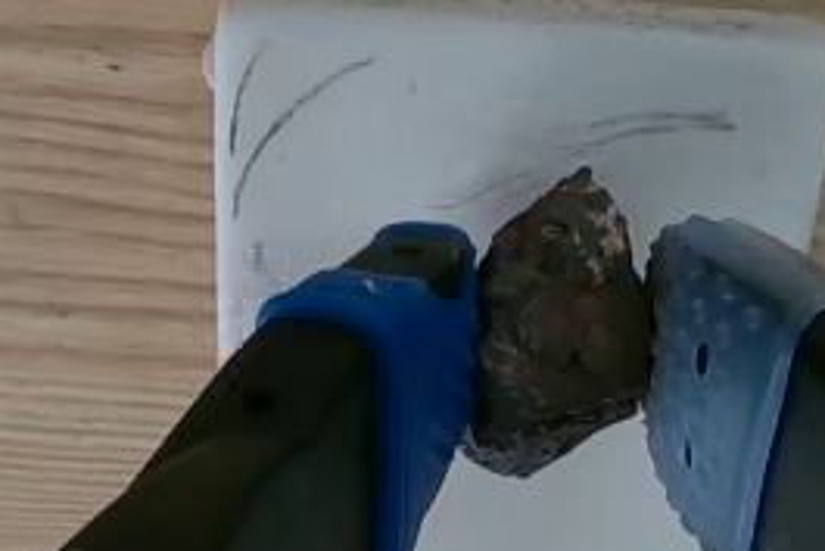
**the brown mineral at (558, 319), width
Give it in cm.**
1.9 cm wide.

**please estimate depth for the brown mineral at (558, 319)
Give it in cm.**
I'd say 13.4 cm.

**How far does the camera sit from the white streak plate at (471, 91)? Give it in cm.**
The camera is 11.9 cm from the white streak plate at (471, 91).

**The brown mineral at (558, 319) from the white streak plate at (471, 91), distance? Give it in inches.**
They're about 1.1 in apart.

